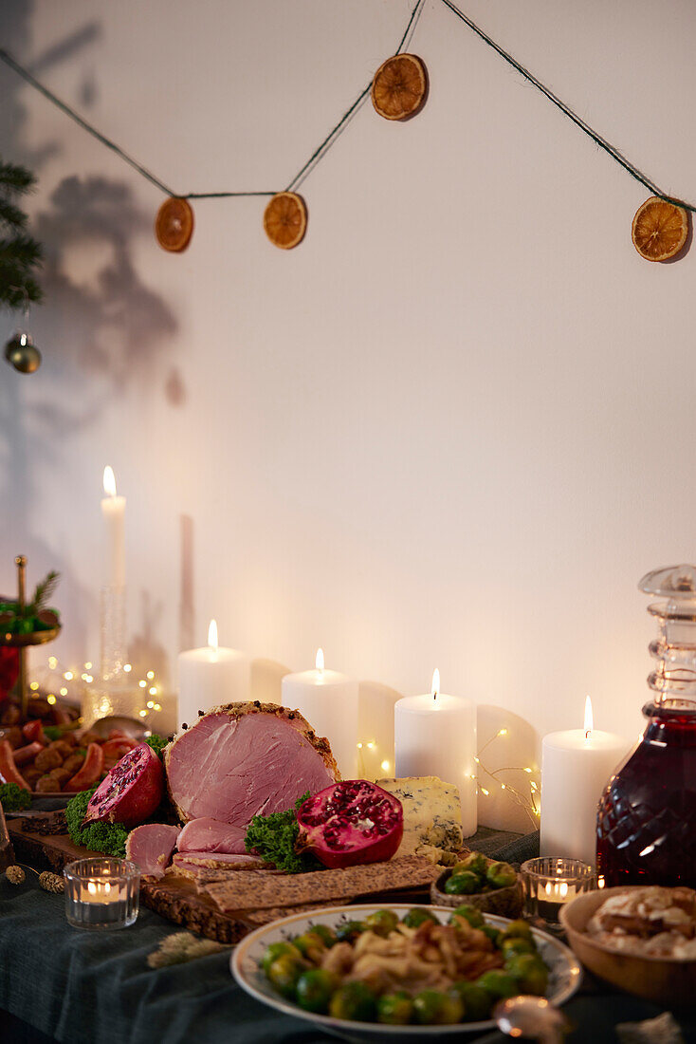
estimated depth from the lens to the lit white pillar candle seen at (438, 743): 5.6 ft
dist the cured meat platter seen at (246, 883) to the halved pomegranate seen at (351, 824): 0.4 ft
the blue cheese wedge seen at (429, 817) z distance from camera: 5.3 ft
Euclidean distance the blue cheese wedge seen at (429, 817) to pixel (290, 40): 3.1 ft
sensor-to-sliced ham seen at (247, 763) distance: 5.4 ft
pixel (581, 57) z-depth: 5.5 ft
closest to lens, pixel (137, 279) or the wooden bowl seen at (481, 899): the wooden bowl seen at (481, 899)
